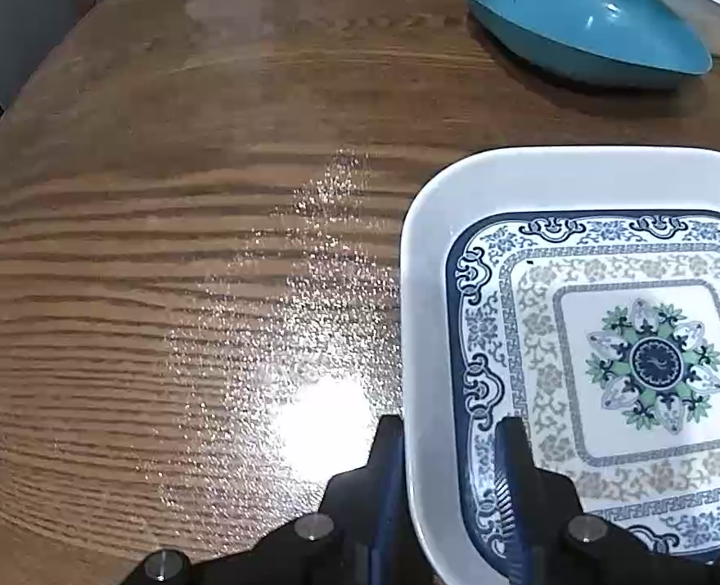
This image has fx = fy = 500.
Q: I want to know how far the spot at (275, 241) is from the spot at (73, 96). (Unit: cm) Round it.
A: 20 cm
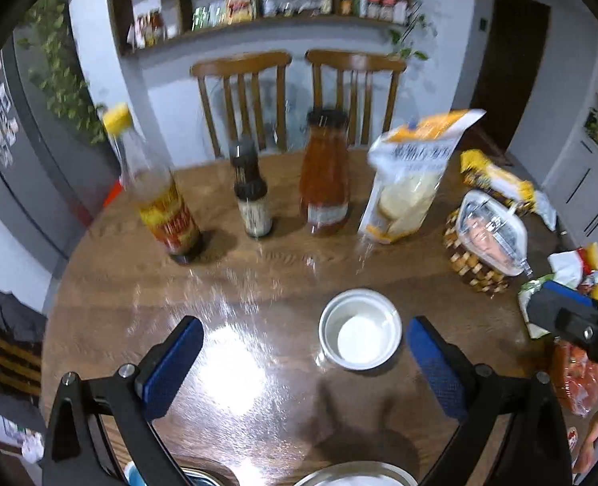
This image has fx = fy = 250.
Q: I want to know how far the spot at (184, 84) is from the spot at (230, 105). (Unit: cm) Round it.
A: 33 cm
